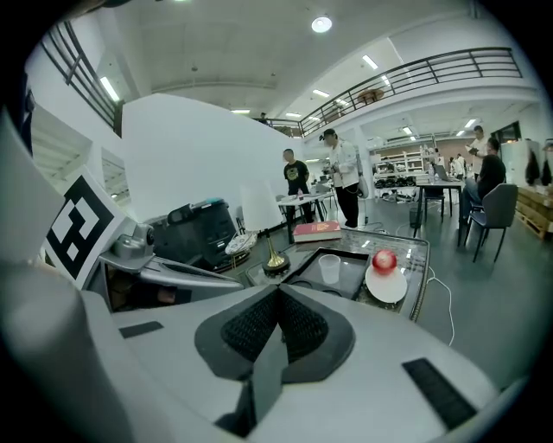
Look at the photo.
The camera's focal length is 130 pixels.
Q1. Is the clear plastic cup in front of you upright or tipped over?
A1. The clear plastic cup is standing upright.

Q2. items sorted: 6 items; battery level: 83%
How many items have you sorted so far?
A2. 6 items

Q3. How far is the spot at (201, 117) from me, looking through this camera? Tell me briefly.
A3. Somewhere near 1.91 meters.

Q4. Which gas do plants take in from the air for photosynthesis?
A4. Carbon dioxide

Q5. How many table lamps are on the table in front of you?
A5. One

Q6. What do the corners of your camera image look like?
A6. Dark, with heavy vignetting

